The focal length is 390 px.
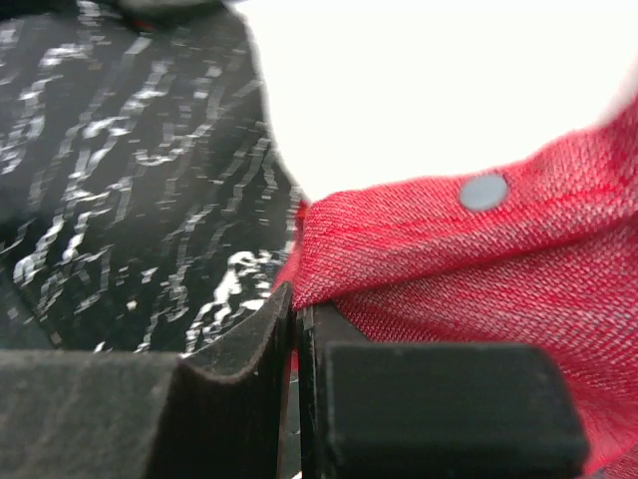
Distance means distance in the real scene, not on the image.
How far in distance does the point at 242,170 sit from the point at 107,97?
7.01 inches

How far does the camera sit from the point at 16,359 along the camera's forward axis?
3.3 centimetres

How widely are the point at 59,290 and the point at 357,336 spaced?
0.407 m

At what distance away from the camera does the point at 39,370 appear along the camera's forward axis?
1.27 inches

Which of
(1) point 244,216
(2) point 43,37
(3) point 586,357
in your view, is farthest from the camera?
(2) point 43,37

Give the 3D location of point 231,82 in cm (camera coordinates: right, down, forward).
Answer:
(-7.3, -13.3, 32.4)

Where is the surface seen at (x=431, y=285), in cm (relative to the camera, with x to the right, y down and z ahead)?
(3.5, 1.3, 12.2)

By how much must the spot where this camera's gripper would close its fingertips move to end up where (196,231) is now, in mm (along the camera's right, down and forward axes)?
(-95, -27, 181)

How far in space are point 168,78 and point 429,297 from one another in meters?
0.328

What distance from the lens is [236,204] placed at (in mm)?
317

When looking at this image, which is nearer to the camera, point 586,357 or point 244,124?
point 586,357

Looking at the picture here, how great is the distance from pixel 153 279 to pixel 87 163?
143mm

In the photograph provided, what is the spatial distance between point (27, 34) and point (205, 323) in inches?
15.25

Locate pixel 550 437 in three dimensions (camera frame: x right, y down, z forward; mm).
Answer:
(18, 15, 30)

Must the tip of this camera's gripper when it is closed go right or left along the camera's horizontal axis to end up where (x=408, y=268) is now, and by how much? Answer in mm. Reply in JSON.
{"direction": "right", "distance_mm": 35}

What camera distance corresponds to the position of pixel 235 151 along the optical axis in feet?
1.047

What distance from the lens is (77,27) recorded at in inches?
15.66

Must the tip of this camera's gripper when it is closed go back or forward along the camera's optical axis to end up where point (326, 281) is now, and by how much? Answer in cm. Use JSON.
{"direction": "back", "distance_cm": 2.5}

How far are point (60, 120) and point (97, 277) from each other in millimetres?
172

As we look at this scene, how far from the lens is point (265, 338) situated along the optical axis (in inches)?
3.42

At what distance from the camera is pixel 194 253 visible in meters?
0.330

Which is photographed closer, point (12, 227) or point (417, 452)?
point (417, 452)

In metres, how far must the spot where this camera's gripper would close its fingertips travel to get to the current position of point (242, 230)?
0.175

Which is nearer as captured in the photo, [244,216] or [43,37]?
[244,216]

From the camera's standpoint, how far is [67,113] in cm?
39.8

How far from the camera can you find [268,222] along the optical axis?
0.305m

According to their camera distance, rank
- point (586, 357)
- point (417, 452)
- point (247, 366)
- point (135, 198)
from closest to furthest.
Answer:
point (417, 452) < point (247, 366) < point (586, 357) < point (135, 198)
